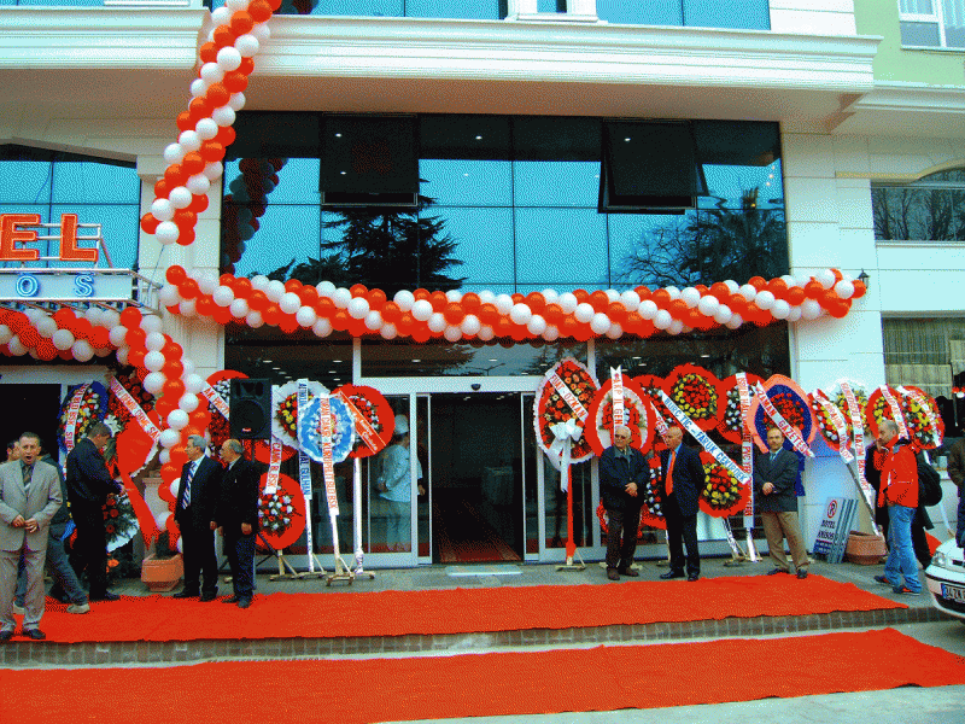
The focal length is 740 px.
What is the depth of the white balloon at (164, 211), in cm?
796.9
